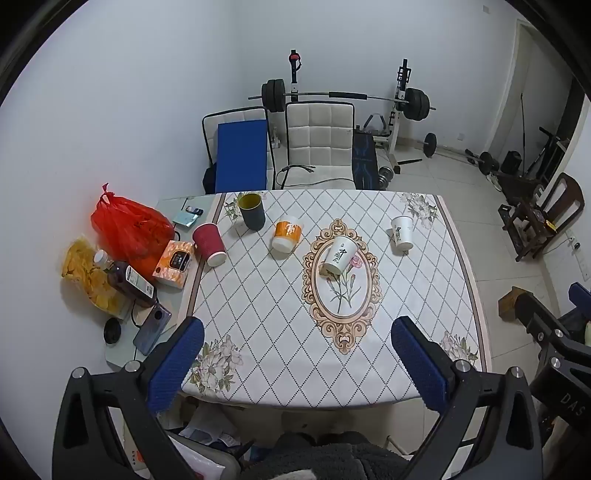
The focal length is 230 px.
how far is the phone at pixel x=151, y=329 from the barbell rack at pixel x=348, y=95 in real life roughly 208.7 centimeters
Estimate the camera's range to the red plastic bag at pixel x=129, y=225. roughly 53.8 centimeters
Estimate the camera's range to the phone at pixel x=151, y=329. roughly 52.9 centimeters
Relative to the camera, is the point at x=459, y=125 nearer than the red paper cup at pixel x=209, y=244? no
